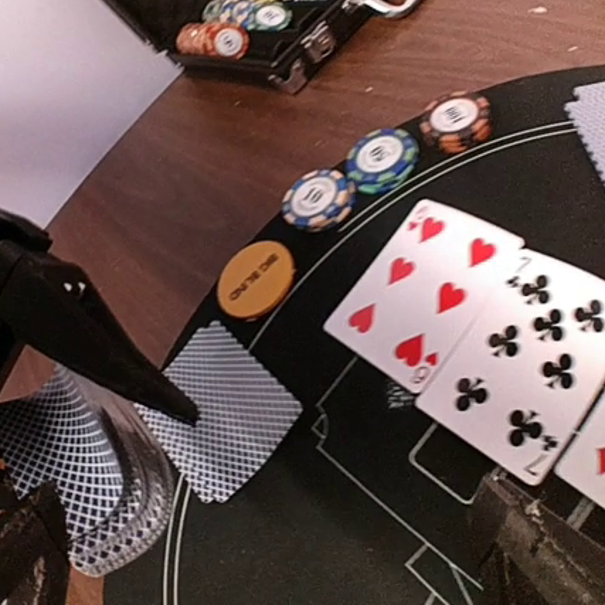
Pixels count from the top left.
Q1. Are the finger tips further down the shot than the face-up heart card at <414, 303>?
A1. Yes.

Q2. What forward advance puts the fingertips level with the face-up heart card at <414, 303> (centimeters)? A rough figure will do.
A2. 12 cm.

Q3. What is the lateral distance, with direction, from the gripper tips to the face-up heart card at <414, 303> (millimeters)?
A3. Right: 65 mm.

